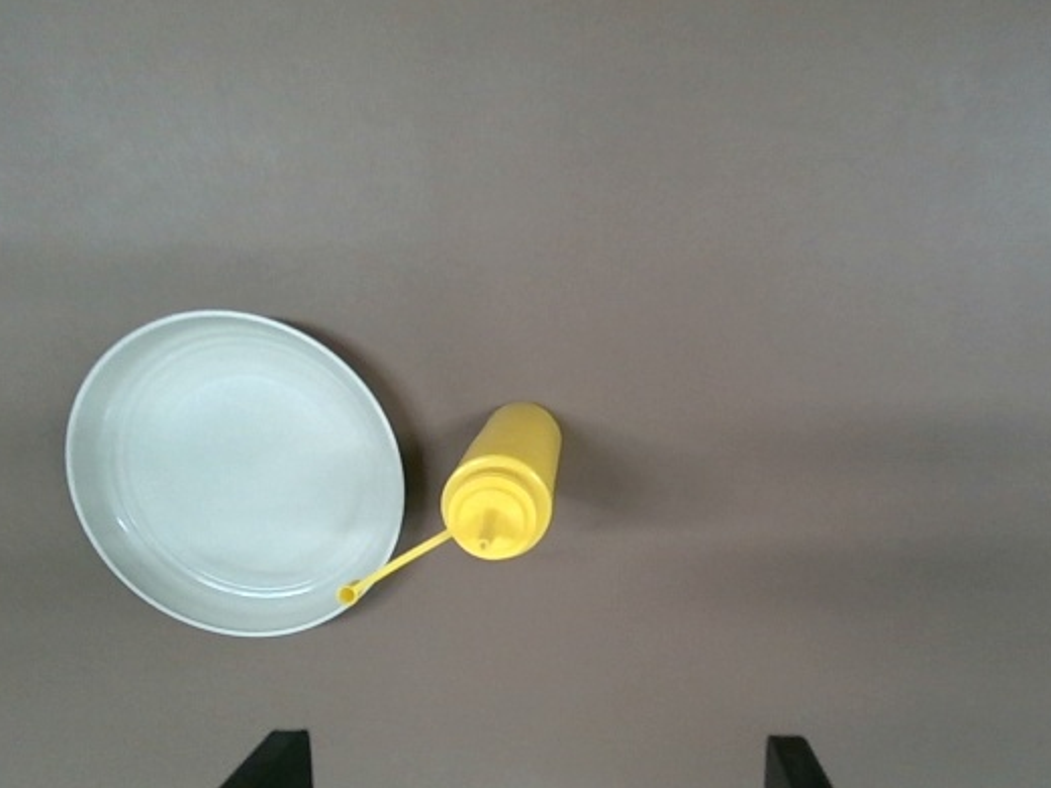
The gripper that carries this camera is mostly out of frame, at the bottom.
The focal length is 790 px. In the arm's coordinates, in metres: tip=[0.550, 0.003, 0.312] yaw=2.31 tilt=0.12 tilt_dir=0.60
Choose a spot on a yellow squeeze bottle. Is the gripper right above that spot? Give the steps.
Yellow squeeze bottle: pixel (496, 506)
Going straight down, the gripper lands at: (582, 447)
Gap right in the image: about -0.033 m
Gap up in the image: about 0.004 m
Image right, in the arm's axes = (cos(yaw), sin(yaw)) = (cos(2.31), sin(2.31)) = (-0.674, 0.739)
Image up, in the arm's axes = (-sin(yaw), cos(yaw)) = (-0.739, -0.674)
Move = gap right * image right + gap up * image up = -0.033 * (-0.674, 0.739) + 0.004 * (-0.739, -0.674) = (0.019, -0.027) m
Goal = tip + move = (0.550, 0.003) + (0.019, -0.027) = (0.569, -0.024) m
Length of the move = sqrt(0.019^2 + (-0.027)^2) = 0.033 m
Lined up (within 0.02 m)? 0.033 >= 0.02, so no
